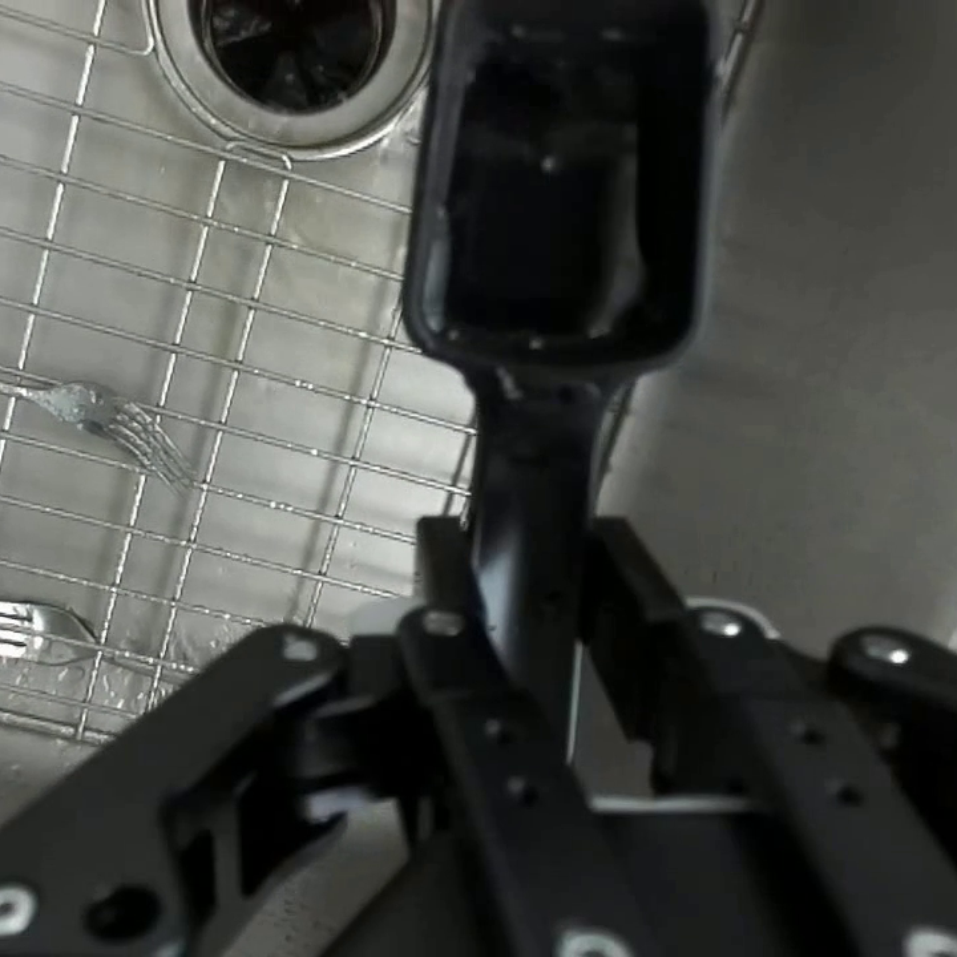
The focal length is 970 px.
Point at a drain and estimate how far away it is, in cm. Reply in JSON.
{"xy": [293, 51], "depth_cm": 42.5}
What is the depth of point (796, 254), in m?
0.352
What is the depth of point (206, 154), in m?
0.405
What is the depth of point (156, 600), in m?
0.437
